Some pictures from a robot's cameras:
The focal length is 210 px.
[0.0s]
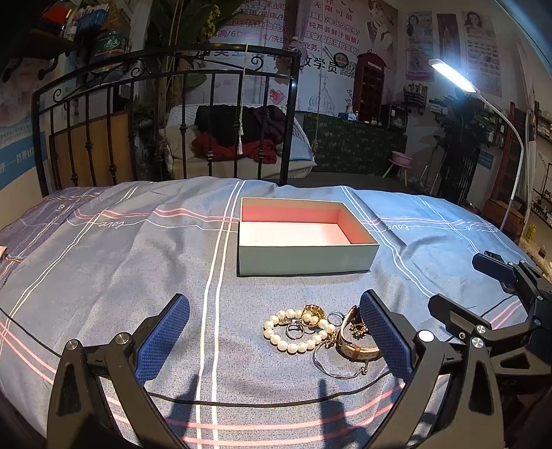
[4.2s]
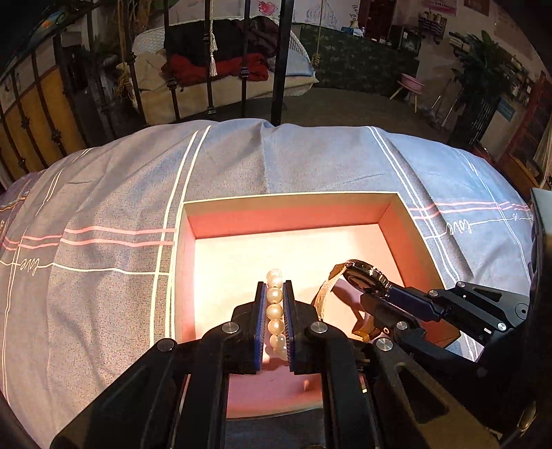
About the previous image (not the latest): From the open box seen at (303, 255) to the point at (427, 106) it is 344.8 centimetres.
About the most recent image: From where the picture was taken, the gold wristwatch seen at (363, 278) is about 14.2 centimetres away.
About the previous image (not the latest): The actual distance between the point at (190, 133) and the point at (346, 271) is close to 160.2 centimetres.
